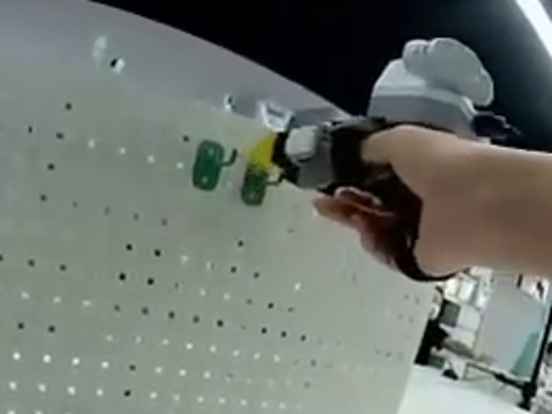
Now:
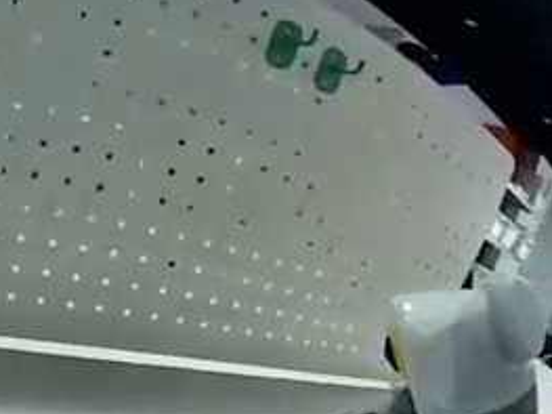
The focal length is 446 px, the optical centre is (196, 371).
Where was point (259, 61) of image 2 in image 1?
[186, 184]
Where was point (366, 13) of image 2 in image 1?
[298, 98]
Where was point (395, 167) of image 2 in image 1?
[330, 264]
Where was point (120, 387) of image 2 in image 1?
out of view
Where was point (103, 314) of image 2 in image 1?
out of view
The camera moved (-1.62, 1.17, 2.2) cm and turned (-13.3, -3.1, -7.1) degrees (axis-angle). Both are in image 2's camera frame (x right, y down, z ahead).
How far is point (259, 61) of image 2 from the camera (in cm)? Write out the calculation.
Match in image 1: (186, 184)
Lens distortion: too large to triangulate
Depth ~ 29.0 cm
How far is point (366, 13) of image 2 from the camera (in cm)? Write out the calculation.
Match in image 1: (298, 98)
Lens distortion: too large to triangulate
Depth ~ 229.5 cm
